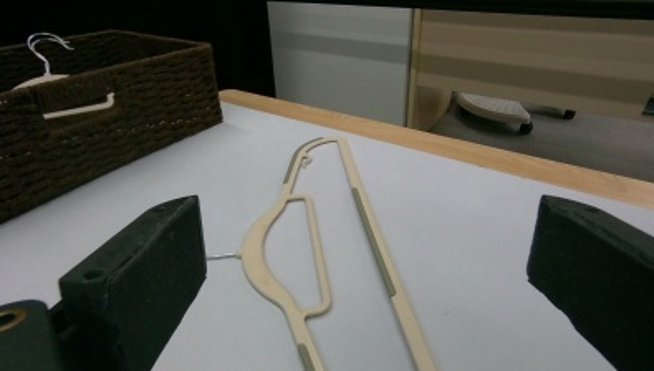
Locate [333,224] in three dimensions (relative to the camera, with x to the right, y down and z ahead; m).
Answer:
(0.007, 0.038, 0.355)

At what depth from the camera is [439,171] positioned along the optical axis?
1.391 ft

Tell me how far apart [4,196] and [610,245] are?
1.620 ft

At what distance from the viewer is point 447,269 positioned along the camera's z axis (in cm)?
29.9

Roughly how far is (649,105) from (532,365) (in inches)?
52.34

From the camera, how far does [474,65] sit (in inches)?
54.15

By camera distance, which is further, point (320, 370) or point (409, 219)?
point (409, 219)

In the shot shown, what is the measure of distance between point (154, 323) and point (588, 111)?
152.6 centimetres

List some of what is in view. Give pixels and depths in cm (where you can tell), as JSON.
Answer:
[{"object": "white hook", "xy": [47, 65], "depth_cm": 57.0}, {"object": "hanger", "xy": [269, 262]}]

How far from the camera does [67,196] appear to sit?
1.380 ft

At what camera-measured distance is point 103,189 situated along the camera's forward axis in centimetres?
42.8

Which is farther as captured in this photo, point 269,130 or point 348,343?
point 269,130

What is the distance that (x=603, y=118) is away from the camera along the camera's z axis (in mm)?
1882

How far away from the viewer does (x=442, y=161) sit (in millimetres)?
443

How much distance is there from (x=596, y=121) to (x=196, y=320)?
7.392ft

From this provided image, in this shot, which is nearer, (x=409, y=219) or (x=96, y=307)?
(x=96, y=307)

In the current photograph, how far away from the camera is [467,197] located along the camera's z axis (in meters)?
0.379

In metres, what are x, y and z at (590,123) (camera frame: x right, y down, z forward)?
(1.382, -0.326, 1.847)
